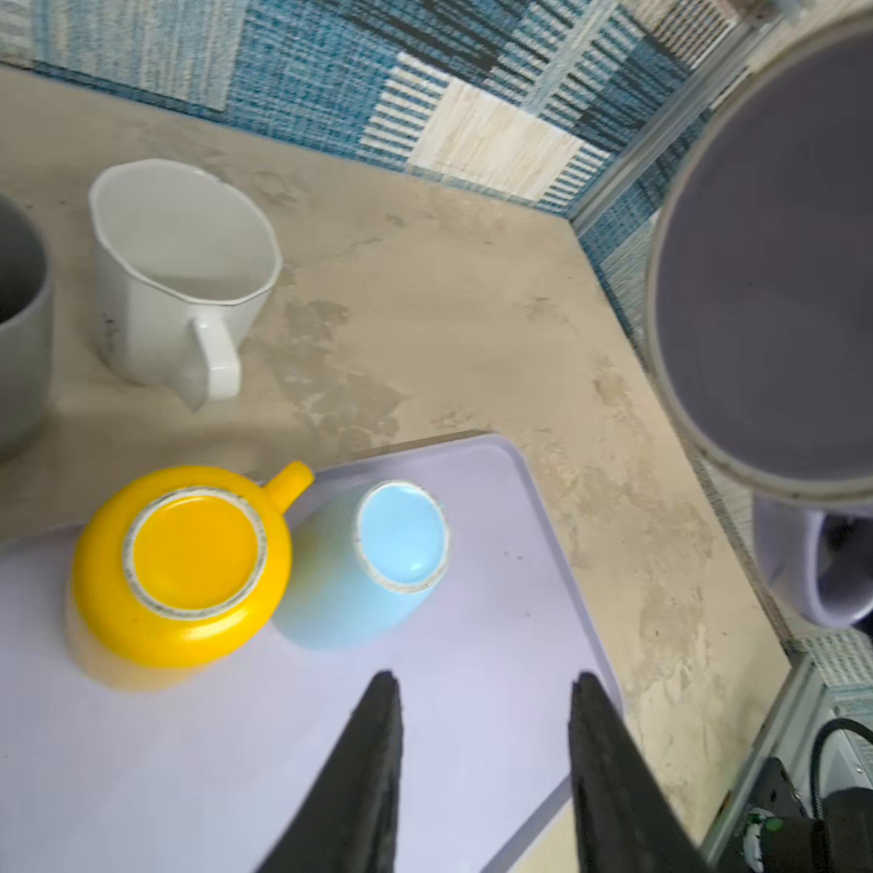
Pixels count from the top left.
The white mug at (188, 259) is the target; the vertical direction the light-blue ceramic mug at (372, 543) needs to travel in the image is up.
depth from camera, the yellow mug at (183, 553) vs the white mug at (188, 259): closer
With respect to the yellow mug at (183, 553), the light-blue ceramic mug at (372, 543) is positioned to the right in the frame.
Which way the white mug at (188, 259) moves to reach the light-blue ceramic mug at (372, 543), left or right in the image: right.
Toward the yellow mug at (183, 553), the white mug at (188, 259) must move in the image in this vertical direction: down.
